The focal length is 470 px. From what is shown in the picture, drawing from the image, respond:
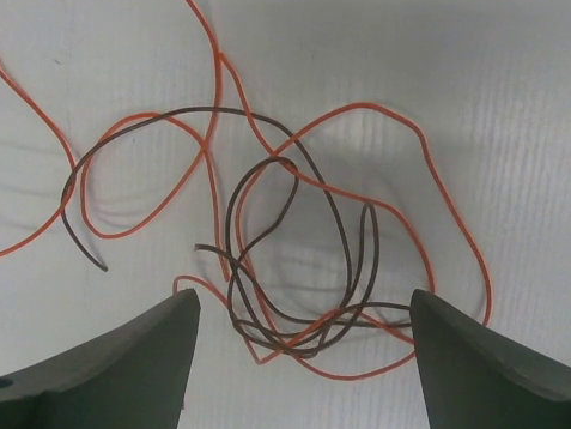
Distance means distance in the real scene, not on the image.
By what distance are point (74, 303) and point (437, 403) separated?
0.687 ft

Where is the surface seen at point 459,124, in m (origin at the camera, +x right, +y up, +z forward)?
(0.074, 0.038, 0.200)

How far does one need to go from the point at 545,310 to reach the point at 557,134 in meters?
0.08

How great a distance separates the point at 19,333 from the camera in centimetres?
27.3

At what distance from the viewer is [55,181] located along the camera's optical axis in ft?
0.81

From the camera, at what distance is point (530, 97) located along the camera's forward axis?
19.2 centimetres

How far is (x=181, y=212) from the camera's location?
0.24 meters

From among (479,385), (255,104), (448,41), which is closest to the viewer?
(479,385)

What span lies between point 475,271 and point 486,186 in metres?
0.04

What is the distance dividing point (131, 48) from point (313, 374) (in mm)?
179

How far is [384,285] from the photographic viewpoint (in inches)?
8.62

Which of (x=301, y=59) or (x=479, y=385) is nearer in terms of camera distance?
(x=479, y=385)

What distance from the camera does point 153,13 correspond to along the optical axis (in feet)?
0.73

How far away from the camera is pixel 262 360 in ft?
0.79

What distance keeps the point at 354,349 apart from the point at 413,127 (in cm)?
10.8

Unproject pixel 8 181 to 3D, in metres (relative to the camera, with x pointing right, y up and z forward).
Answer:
(-0.144, 0.017, 0.254)

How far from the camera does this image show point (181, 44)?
0.725 feet

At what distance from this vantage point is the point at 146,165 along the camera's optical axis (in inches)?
9.27

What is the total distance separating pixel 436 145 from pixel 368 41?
5.3 centimetres

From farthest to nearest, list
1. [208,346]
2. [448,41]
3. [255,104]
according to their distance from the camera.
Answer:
[208,346]
[255,104]
[448,41]

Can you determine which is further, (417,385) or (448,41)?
(417,385)

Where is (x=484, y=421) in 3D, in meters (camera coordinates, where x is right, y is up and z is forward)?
(0.038, -0.039, 0.086)

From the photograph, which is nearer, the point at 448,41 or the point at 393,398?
the point at 448,41
